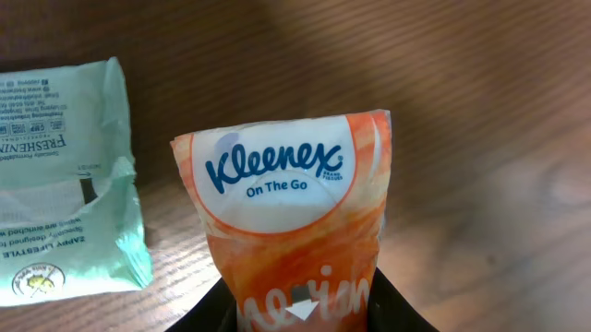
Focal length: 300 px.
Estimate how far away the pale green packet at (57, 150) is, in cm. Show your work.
Physical size ≈ 7.4 cm
Opposite edges: (47, 69), (77, 295)
Apparent size = √((77 − 47)² + (295 − 69)²) = 228 px
Depth = focal length × physical size / apparent size = 300 × 7.4 / 228 = 9.7 cm
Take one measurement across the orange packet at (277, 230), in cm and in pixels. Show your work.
Physical size ≈ 4.1 cm
Opposite edges: (208, 238), (382, 219)
Apparent size = √((382 − 208)² + (238 − 219)²) = 175 px
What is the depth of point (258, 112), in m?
0.130
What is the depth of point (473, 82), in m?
0.158
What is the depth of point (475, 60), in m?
0.156
